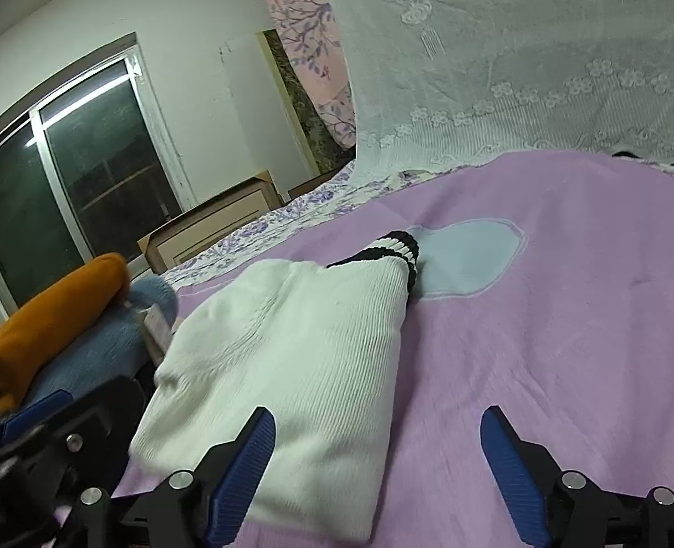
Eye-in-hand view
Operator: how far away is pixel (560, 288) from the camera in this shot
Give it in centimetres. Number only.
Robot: 21.1
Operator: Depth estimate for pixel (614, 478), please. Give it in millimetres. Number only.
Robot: 87
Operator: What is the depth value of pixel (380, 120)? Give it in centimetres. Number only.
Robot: 83.6
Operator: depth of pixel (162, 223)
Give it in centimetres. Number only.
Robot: 149.2
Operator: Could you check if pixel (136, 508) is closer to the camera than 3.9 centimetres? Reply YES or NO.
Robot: NO
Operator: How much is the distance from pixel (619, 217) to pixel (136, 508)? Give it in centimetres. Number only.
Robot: 41.3
